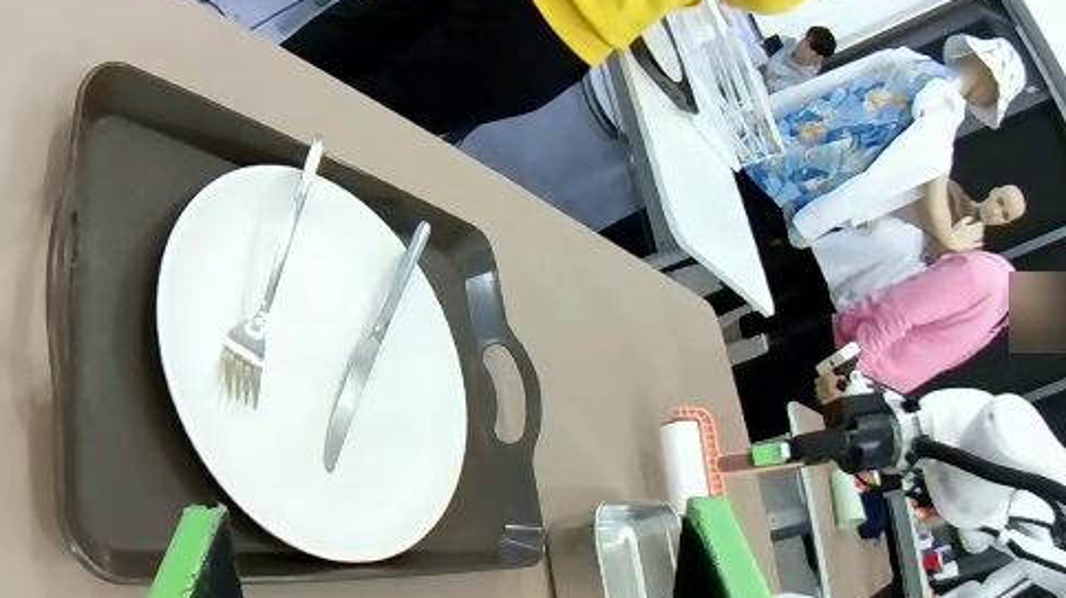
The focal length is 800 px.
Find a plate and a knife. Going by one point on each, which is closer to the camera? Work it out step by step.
Plate: pixel (367, 510), depth ~ 47.6 cm
Knife: pixel (363, 360), depth ~ 52.3 cm
Comparison: 47.6 < 52.3
Closer: plate
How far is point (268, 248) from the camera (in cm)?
48.8
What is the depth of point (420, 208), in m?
0.622
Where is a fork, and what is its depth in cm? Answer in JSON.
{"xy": [243, 345], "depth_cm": 45.1}
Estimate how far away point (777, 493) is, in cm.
205.2
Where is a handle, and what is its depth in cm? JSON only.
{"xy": [318, 146], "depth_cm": 51.8}
